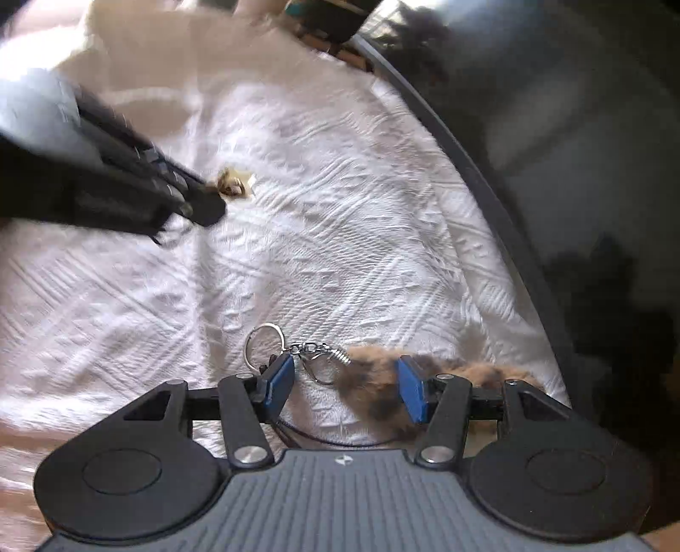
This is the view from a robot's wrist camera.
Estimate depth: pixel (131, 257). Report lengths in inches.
6.6 in.

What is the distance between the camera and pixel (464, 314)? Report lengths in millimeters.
216 mm.

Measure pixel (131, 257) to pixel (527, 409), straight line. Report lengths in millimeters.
216 mm.

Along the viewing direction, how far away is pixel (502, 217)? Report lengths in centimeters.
23.7 cm.

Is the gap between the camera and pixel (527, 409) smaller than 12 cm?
Yep.

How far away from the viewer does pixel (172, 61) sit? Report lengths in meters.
0.259 m.

